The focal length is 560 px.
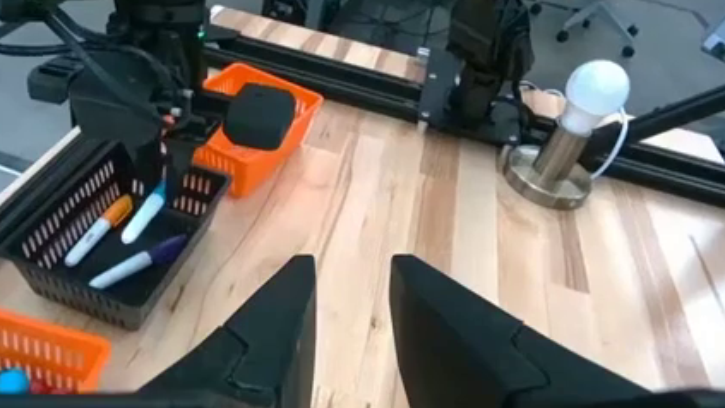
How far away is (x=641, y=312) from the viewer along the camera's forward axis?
53.3 cm

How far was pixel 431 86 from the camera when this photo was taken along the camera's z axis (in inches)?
28.73

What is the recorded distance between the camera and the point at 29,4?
0.288m

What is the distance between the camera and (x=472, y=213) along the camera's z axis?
1.928ft

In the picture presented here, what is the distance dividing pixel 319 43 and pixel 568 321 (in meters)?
0.514

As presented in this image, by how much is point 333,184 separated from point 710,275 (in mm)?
393

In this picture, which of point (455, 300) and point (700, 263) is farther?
point (700, 263)

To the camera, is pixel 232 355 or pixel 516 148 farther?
pixel 516 148

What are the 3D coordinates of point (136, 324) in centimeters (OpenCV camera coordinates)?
(-16.1, 8.6, 38.3)

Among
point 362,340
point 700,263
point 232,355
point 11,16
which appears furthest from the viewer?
point 700,263

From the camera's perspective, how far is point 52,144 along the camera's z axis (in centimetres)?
178.4

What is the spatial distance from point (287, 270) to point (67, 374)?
302mm

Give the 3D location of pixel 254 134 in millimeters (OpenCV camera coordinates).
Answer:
(-72, -46, 362)

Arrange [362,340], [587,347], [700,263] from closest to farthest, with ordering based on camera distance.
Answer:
[362,340]
[587,347]
[700,263]

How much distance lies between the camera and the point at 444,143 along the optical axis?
0.679 metres

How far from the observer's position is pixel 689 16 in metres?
4.258

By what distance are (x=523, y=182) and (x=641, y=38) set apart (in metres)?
3.600

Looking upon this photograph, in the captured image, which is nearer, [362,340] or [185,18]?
[185,18]

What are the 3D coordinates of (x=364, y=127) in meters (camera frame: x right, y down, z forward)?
(0.000, -0.092, 0.668)

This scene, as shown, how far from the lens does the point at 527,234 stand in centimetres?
58.3

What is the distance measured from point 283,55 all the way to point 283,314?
696mm

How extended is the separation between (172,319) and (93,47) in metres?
0.204

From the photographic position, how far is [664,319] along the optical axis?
53.2cm
